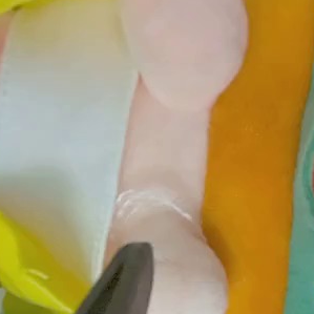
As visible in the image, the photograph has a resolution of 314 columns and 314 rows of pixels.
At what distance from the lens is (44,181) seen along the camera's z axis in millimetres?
143

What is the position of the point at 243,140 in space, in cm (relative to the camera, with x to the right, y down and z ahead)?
(2.1, -0.4, 12.7)

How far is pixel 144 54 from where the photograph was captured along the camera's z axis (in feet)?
0.426

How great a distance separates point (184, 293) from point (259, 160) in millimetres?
38

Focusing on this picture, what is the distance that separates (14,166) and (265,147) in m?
0.067

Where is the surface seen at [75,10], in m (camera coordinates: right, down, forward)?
(-0.020, -0.037, 0.143)

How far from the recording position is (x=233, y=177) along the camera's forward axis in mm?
129

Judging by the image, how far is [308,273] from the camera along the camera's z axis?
0.117 metres

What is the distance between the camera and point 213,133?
0.133 metres

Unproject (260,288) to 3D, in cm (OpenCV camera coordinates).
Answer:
(2.6, 3.3, 12.6)

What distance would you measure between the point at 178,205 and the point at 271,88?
0.038 meters

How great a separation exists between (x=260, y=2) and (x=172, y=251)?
65 millimetres

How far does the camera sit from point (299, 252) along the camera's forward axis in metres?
0.118

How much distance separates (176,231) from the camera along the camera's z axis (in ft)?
0.430

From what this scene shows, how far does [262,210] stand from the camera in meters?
0.124

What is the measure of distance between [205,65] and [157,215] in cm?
4.0

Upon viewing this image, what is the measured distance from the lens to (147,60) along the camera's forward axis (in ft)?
0.426
